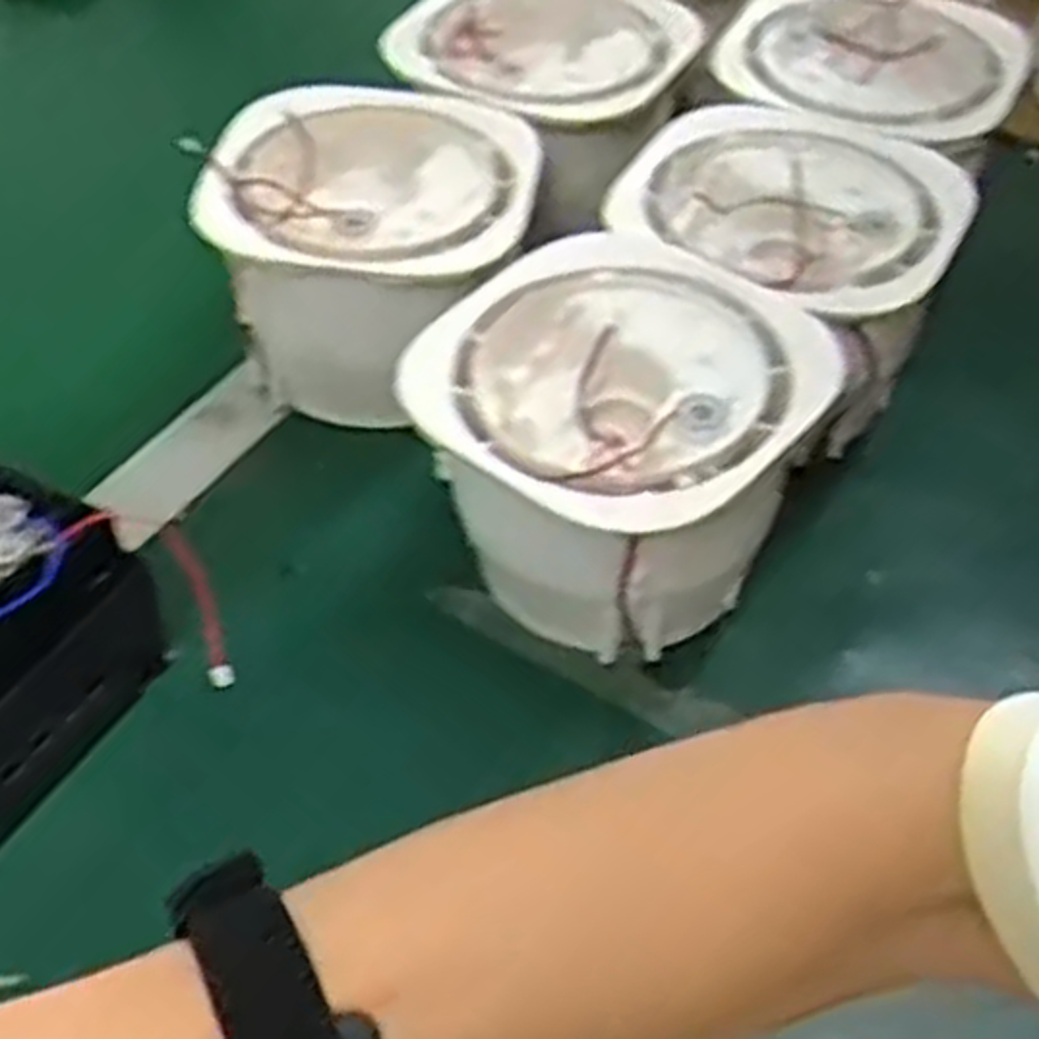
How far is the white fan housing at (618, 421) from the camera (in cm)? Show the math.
Opposite edges: (697, 258), (513, 620)
Physical size ≈ 15.8 cm
Apparent size = √((697 - 513)² + (620 - 258)²) = 406 px
Focal length ≈ 1370 px
Depth = focal length × physical size / apparent size = 1370 × 15.8 / 406 = 53.3 cm
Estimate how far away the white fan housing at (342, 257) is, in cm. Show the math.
Opposite edges: (187, 214), (533, 214)
Physical size ≈ 15.6 cm
Apparent size = 533 - 187 = 346 px
Depth = focal length × physical size / apparent size = 1370 × 15.6 / 346 = 61.8 cm
